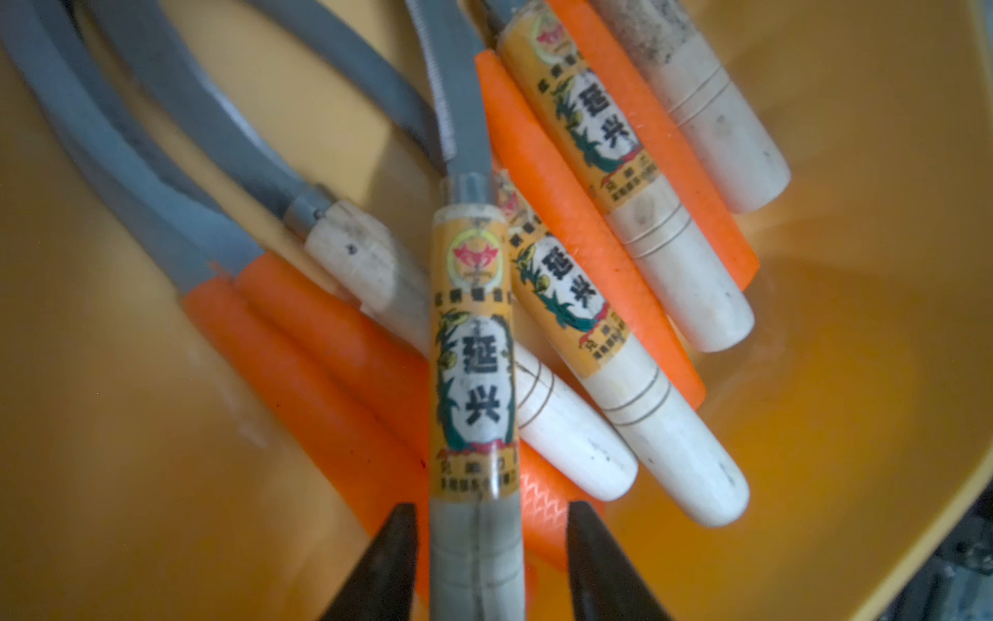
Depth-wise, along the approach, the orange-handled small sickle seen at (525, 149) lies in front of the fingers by 2.8 inches.
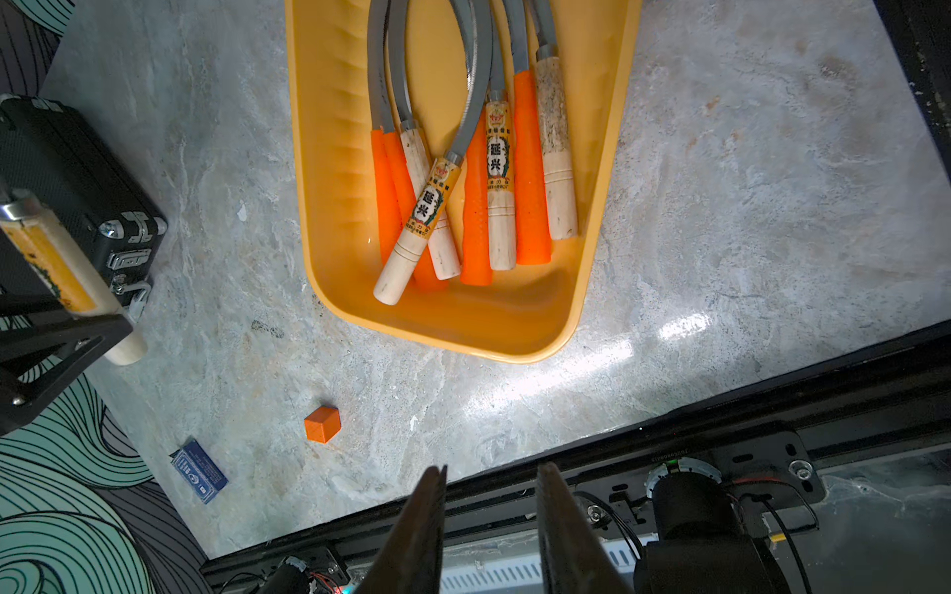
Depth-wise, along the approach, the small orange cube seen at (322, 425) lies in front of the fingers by 9.4 inches.
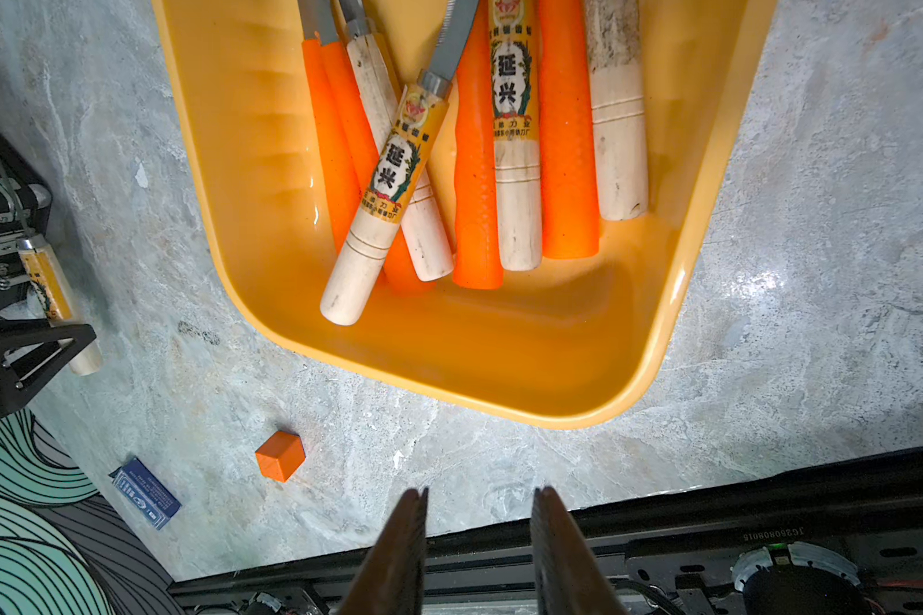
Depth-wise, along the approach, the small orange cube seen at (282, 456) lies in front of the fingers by 7.9 inches.
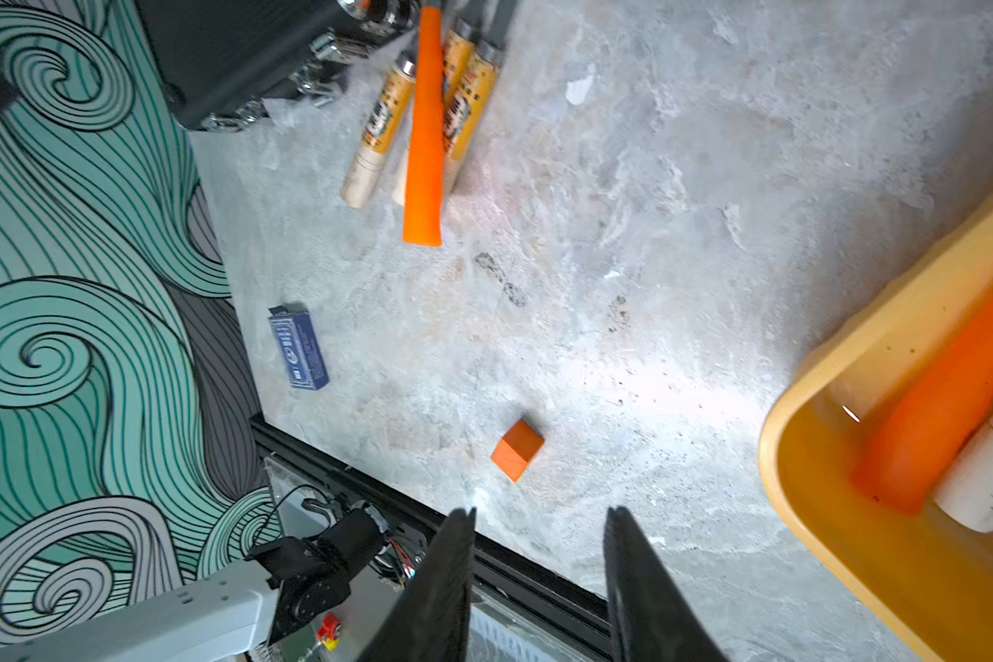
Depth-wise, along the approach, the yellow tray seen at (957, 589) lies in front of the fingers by 2.1 inches.
